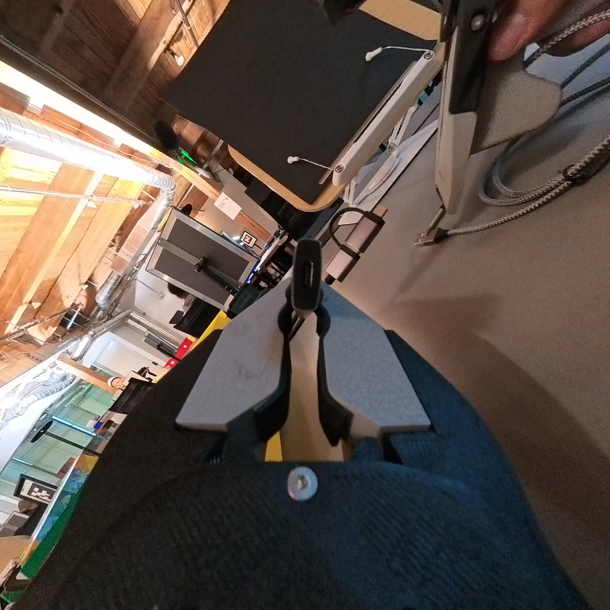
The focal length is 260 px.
<question>Please report how much more distance separates the camera from the desk seen at (462, 330) than from the hub seen at (307, 274). Give it in cm. Number only.</question>
<answer>6.4</answer>
<question>please estimate depth for pixel (15, 303)
Give it in cm. Number only.</question>
<answer>385.0</answer>
<question>Distance of pixel (470, 312) from the lens in cm? Number only.</question>
<answer>15.4</answer>
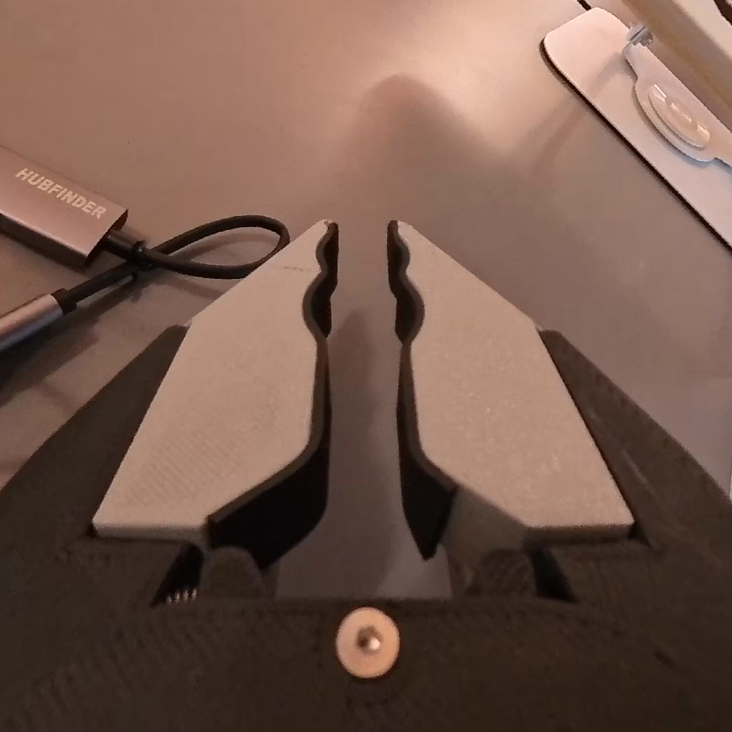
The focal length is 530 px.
<question>Please report how much more distance separates the camera from pixel (656, 216) than from pixel (145, 487). Give it in cm. Number only.</question>
<answer>26.2</answer>
<question>please estimate depth for pixel (278, 348)
Give it in cm. Number only.</question>
<answer>9.1</answer>
<question>Distance of pixel (432, 55) from the lens in cm? Number only.</question>
<answer>28.5</answer>
